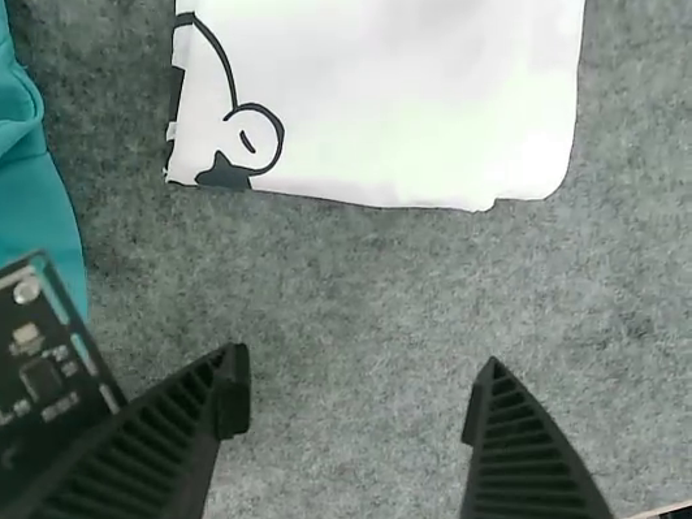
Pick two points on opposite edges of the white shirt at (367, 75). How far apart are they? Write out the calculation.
Actual span ≈ 15.7 cm
Edges: (173, 67), (576, 85)
Span in pixels = √((576 - 173)² + (85 - 67)²) = 403 px
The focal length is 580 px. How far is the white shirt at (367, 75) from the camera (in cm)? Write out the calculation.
Distance from the camera = focal length · actual span / span in pixels = 580 · 15.7 / 403 = 22.6 cm
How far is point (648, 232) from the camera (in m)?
0.27
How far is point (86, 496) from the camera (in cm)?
8.4
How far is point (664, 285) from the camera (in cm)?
27.9
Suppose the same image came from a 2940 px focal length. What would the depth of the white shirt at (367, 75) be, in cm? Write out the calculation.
Distance from the camera = focal length · actual span / span in pixels = 2940 · 15.7 / 403 = 114.5 cm
